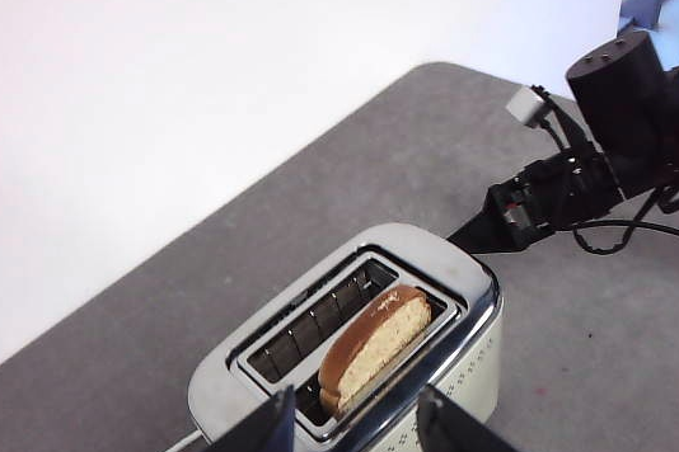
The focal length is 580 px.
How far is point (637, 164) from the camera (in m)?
0.504
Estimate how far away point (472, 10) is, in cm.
108.8
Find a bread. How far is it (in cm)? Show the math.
Pixel: (397, 312)
Endpoints: (320, 396), (419, 291)
Span in pixels = √((419 − 320)² + (396 − 291)²) = 144 px
True span ≈ 10.7 cm
Depth = focal length × true span ÷ span in pixels = 580 × 10.7 ÷ 144 = 43.1 cm
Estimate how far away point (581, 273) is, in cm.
68.5
